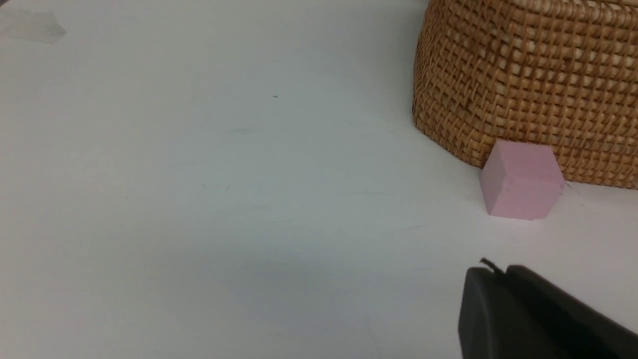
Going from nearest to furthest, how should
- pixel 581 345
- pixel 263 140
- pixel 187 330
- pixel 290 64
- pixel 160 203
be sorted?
pixel 581 345 < pixel 187 330 < pixel 160 203 < pixel 263 140 < pixel 290 64

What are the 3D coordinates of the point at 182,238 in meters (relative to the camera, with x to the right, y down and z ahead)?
(-0.081, 0.035, 0.270)

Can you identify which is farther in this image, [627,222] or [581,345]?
[627,222]

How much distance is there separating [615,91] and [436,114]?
110mm

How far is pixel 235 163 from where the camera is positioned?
32.1 cm

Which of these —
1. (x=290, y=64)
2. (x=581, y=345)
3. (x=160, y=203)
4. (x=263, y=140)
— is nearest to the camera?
(x=581, y=345)

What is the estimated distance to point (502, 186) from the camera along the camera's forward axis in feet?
0.928

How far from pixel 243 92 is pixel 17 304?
0.743 ft

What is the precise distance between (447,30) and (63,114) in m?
0.289

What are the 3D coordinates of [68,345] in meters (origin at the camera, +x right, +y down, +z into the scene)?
(-0.120, 0.080, 0.218)

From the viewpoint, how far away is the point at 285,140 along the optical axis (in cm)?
34.4

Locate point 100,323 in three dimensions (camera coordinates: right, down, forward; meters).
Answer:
(-0.109, 0.072, 0.228)

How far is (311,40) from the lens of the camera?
46.5 cm

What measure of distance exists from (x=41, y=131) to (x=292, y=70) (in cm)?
20.8

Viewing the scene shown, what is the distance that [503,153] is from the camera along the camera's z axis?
0.291 m

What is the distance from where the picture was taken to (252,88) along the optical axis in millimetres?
392

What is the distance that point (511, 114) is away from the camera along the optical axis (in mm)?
294

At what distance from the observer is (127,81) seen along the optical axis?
38.8 cm

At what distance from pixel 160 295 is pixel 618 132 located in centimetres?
29.5

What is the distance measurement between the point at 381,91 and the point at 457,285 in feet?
0.664

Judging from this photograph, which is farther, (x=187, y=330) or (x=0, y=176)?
(x=0, y=176)

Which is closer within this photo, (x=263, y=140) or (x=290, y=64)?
(x=263, y=140)

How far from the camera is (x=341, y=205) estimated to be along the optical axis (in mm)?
298
